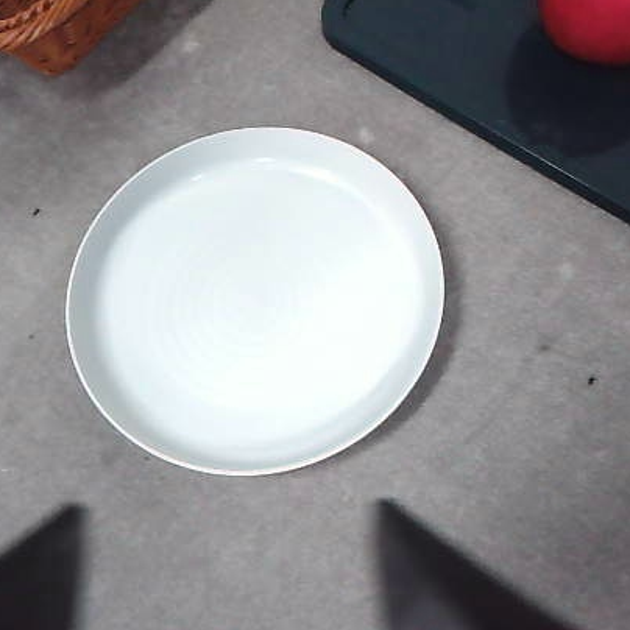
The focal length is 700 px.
For the basket near <46, 22> to end up at the plate near <253, 314>, does it shift right or left?
[a] left [b] right
-> [b]
To put the black tray near <621, 134> where the basket near <46, 22> is, should it go right or left in the photo?
[a] left [b] right
-> [a]
Compared with the black tray near <621, 134>, is the basket near <46, 22> down or up in the picture?
[a] down [b] up
-> [b]
